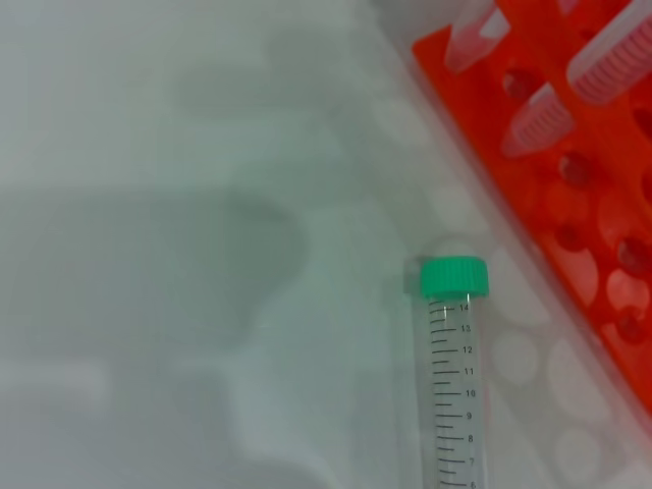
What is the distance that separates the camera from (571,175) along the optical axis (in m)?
0.205

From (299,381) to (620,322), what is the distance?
0.104m

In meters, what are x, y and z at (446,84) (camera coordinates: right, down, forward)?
(0.041, -0.053, 0.203)

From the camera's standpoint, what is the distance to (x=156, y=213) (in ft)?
0.604

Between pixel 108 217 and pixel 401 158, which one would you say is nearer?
pixel 108 217

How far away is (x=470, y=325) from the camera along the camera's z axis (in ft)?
0.623

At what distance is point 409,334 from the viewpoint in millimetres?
192

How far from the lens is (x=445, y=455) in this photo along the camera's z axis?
181 mm

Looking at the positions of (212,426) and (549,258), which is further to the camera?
(549,258)

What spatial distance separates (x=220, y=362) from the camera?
0.177m

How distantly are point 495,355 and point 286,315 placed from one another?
68mm

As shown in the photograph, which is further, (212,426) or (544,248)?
(544,248)

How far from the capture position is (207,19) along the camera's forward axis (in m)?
0.203

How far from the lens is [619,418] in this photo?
0.659ft

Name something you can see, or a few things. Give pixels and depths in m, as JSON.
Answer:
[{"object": "test tube rack", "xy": [571, 219], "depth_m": 0.203}]

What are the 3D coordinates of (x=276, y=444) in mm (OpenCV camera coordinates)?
(-12, 55, 175)

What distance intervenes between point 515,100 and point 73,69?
0.138 meters

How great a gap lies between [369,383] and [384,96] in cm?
9.6
